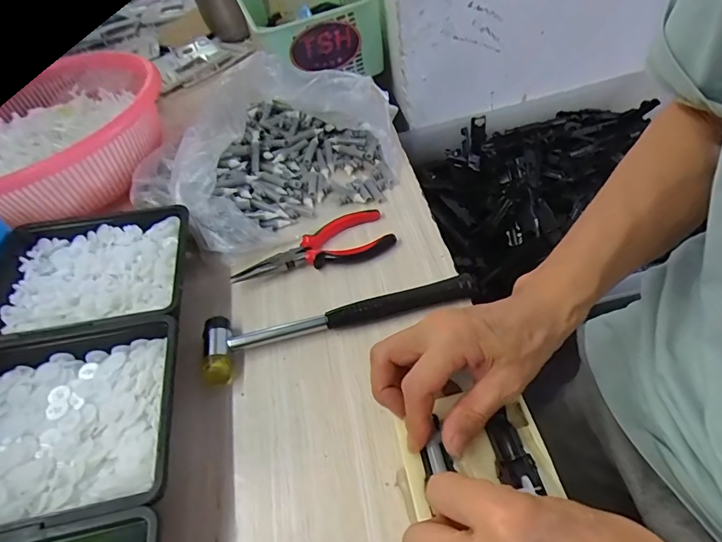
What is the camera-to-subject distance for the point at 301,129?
0.572 m

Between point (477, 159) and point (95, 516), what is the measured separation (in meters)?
0.606

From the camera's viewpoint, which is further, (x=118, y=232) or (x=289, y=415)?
(x=118, y=232)

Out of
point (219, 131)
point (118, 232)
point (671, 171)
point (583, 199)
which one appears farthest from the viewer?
point (583, 199)

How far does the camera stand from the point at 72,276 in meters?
0.410

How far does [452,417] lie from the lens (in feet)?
0.913

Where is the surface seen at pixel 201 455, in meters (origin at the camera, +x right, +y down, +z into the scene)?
(-0.118, 0.136, 0.330)

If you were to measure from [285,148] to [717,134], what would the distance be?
417mm

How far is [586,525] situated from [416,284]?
9.03 inches

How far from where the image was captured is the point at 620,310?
1.348 feet

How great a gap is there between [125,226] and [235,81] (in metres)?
0.183

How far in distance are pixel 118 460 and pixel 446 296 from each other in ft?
0.906

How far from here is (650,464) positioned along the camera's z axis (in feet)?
1.114

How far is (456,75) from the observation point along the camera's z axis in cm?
64.6

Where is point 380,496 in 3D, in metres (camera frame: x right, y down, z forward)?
(0.013, 0.151, 0.299)

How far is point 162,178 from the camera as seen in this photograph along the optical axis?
0.499 meters

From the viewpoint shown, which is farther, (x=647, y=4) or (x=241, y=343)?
(x=647, y=4)

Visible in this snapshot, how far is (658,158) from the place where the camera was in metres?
0.330

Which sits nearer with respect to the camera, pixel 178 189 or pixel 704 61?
pixel 704 61

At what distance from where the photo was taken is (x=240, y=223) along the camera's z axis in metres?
0.450

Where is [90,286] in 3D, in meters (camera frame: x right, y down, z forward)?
(-0.246, 0.014, 0.405)

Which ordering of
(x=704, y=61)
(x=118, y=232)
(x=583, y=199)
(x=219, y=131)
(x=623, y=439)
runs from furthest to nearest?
1. (x=583, y=199)
2. (x=219, y=131)
3. (x=118, y=232)
4. (x=623, y=439)
5. (x=704, y=61)

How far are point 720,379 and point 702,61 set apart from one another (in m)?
0.203
